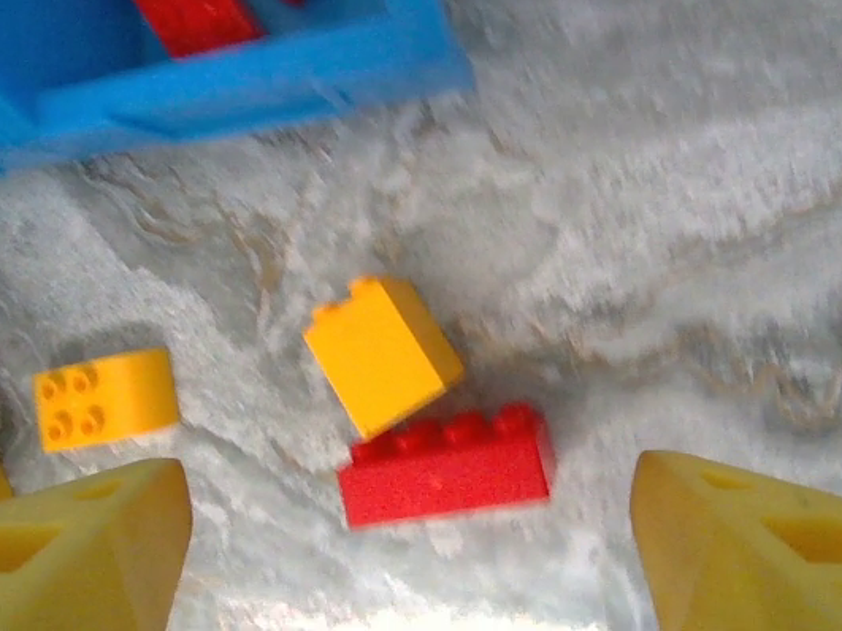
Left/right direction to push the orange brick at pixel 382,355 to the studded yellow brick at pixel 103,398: left.
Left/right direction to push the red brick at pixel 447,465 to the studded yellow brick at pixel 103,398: left.
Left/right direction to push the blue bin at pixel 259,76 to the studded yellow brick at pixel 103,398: left.
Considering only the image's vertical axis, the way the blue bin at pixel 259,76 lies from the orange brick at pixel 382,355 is up.
